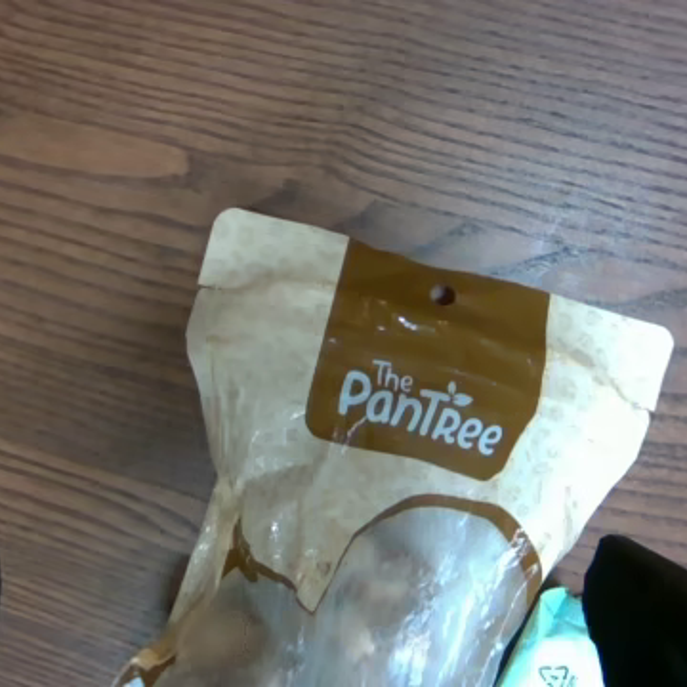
From the tips of the fingers, how far is it to the brown PanTree pouch? Answer in mm. Tell me briefly.
Answer: From the end effector fingertips to the brown PanTree pouch it is 99mm.
Find: distance between gripper tips and the pale green wipes packet. Answer in mm. Tell me briefly.
Answer: From the end effector fingertips to the pale green wipes packet it is 155mm.
